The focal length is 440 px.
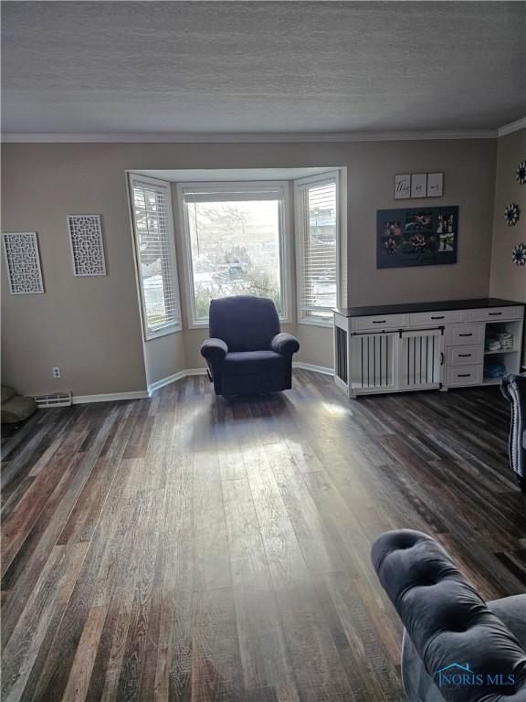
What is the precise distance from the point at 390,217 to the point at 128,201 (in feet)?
9.23

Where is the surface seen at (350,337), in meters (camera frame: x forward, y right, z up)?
(4.43, 0.88, 0.13)

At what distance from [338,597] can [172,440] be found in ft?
6.98

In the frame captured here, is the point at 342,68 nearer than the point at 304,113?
Yes

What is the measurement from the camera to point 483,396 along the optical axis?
4445mm

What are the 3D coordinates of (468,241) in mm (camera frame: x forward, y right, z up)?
(4996, 2345, 1243)

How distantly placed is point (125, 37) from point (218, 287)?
11.2 ft

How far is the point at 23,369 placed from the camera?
465 cm

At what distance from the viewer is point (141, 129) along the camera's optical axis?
416 centimetres

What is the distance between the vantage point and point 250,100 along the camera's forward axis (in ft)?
11.0

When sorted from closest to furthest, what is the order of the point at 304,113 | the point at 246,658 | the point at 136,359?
the point at 246,658 → the point at 304,113 → the point at 136,359

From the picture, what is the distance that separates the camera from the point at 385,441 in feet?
11.6

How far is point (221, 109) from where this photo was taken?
3574mm

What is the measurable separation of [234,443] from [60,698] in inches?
85.7

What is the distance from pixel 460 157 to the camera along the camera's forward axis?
4828mm

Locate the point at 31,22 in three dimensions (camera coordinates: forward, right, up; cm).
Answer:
(211, -111, 158)

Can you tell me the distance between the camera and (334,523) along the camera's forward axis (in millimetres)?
2512

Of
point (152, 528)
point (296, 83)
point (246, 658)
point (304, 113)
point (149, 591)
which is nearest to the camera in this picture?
point (246, 658)

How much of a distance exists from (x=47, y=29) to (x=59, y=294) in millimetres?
2788

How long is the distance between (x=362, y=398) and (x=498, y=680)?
374 centimetres

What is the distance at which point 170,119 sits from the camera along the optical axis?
150 inches

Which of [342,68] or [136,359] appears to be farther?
[136,359]

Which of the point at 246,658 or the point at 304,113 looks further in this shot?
the point at 304,113
